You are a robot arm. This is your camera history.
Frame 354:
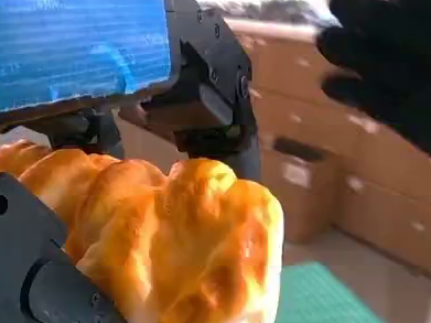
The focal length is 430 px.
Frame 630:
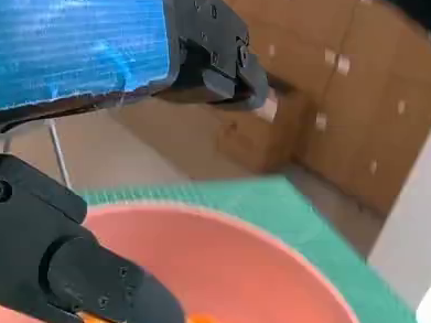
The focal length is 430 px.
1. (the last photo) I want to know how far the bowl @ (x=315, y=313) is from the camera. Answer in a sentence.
I'd estimate 0.8 feet.
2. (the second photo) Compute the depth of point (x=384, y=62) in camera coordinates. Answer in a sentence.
It's about 5.3 feet away.
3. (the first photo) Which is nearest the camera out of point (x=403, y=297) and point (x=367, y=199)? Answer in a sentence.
Point (x=403, y=297) is closer to the camera.
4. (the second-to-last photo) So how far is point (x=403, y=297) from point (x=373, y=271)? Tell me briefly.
About 0.5 feet apart.
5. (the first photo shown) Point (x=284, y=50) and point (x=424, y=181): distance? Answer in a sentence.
I get 2.7 feet.
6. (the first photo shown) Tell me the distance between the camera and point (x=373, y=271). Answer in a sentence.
The depth is 5.5 feet.
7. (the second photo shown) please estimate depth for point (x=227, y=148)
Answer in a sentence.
The depth is 6.5 feet.
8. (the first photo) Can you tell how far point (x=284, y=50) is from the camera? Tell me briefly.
About 6.7 feet from the camera.
